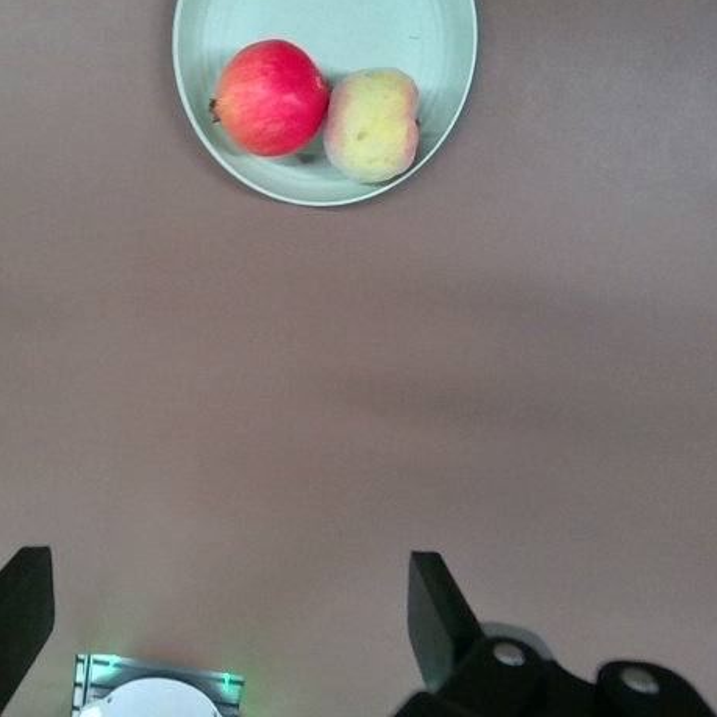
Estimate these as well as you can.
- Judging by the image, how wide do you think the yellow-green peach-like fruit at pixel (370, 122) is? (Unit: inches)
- ~2.6 inches
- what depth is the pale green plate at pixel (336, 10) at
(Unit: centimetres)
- ~46.3 centimetres
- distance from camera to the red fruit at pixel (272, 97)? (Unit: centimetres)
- ~41.7 centimetres
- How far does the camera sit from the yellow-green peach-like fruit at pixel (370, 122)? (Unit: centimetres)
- ~42.2 centimetres
